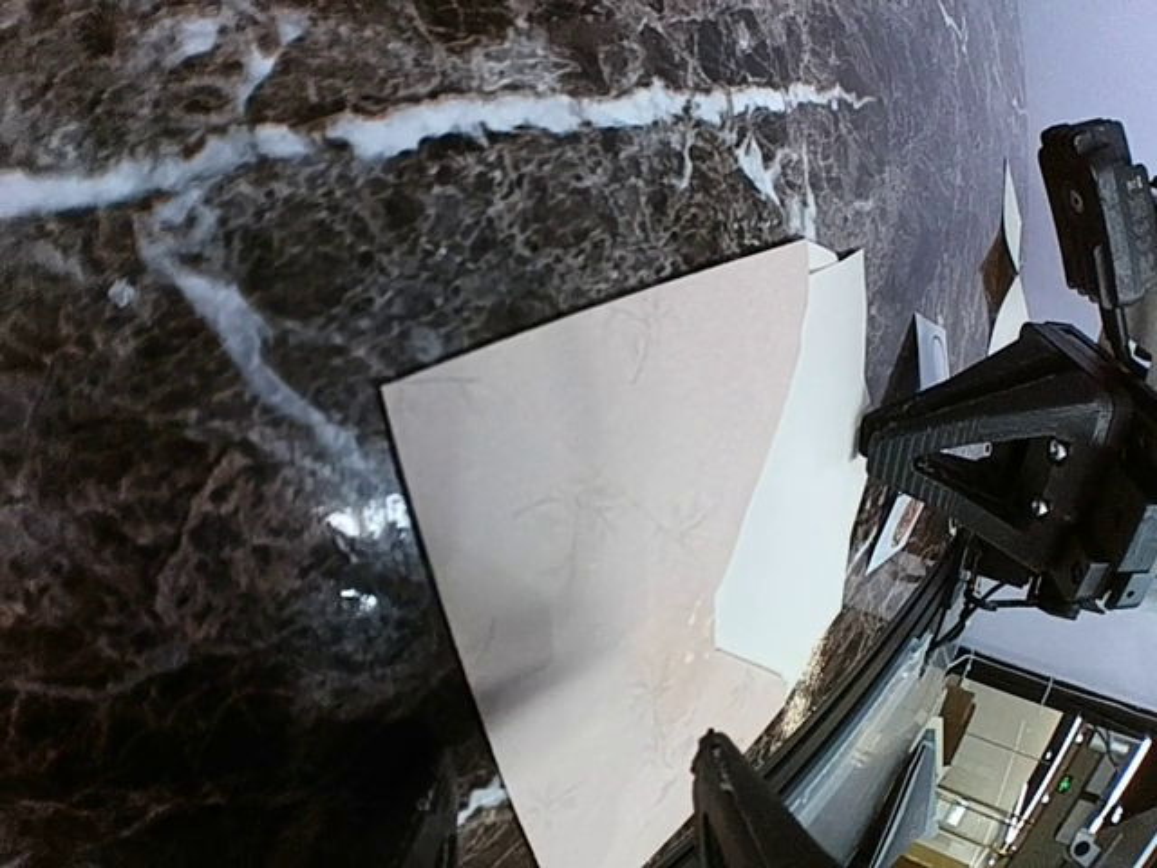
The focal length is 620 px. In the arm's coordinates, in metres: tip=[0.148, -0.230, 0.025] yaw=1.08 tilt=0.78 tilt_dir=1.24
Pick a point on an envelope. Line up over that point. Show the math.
Envelope: pixel (615, 525)
Spot straight below the gripper: (514, 719)
Error right in the image: about 0.026 m
Error up in the image: about 0.030 m
Image right, in the arm's axes = (cos(yaw), sin(yaw)) = (cos(1.08), sin(1.08)) = (0.471, 0.882)
Image up, in the arm's axes = (-sin(yaw), cos(yaw)) = (-0.882, 0.471)
Move = error right * image right + error up * image up = 0.026 * (0.471, 0.882) + 0.030 * (-0.882, 0.471) = (-0.014, 0.037) m
New position = tip + move = (0.148, -0.230) + (-0.014, 0.037) = (0.134, -0.193) m
Distance to move = sqrt((-0.014)^2 + 0.037^2) = 0.040 m
Lined up to begin with (within 0.02 m)? 0.040 >= 0.02, so no
